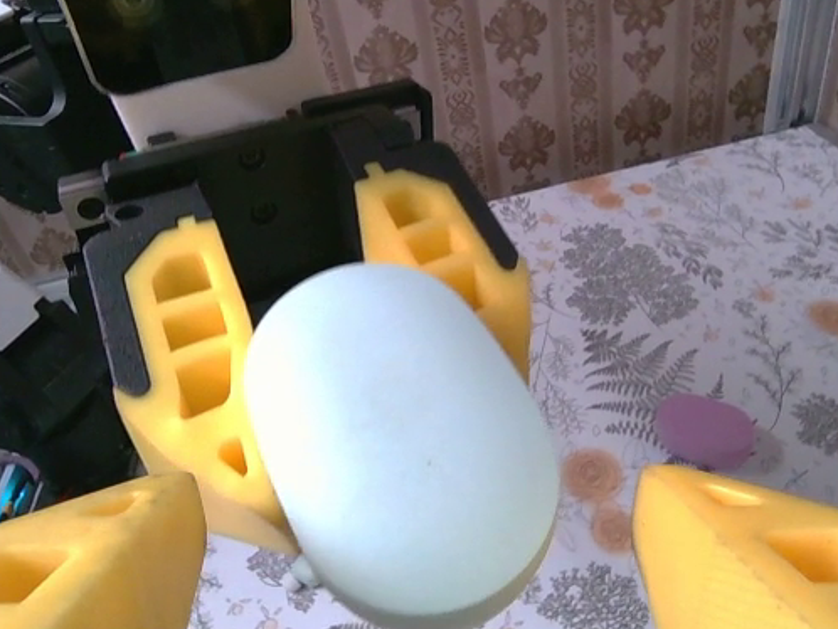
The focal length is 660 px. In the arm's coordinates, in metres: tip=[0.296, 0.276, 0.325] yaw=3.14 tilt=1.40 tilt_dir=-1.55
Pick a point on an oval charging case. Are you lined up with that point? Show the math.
Oval charging case: at (397, 453)
Spot straight below the gripper: (418, 500)
Gap right in the image ~ -0.002 m
Gap up in the image ~ 0.002 m
Image right, in the arm's axes = (cos(yaw), sin(yaw)) = (cos(3.14), sin(3.14)) = (-1.000, 0.002)
Image up, in the arm's axes = (-sin(yaw), cos(yaw)) = (-0.002, -1.000)
Move = gap right * image right + gap up * image up = -0.002 * (-1.000, 0.002) + 0.002 * (-0.002, -1.000) = (0.002, -0.002) m
Target = tip + move = (0.296, 0.276) + (0.002, -0.002) = (0.298, 0.274) m
Length of the move = sqrt(0.002**2 + (-0.002)**2) = 0.003 m
Lined up (within 0.02 m)? 0.003 < 0.02, so yes
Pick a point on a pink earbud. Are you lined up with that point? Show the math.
Pink earbud: at (705, 433)
Spot straight below the gripper: (418, 500)
Gap right in the image ~ 0.146 m
Gap up in the image ~ 0.217 m
Image right, in the arm's axes = (cos(yaw), sin(yaw)) = (cos(3.14), sin(3.14)) = (-1.000, 0.002)
Image up, in the arm's axes = (-sin(yaw), cos(yaw)) = (-0.002, -1.000)
Move = gap right * image right + gap up * image up = 0.146 * (-1.000, 0.002) + 0.217 * (-0.002, -1.000) = (-0.146, -0.217) m
Target = tip + move = (0.296, 0.276) + (-0.146, -0.217) = (0.150, 0.059) m
Length of the move = sqrt((-0.146)**2 + (-0.217)**2) = 0.262 m
Lined up (within 0.02 m)? 0.262 >= 0.02, so no
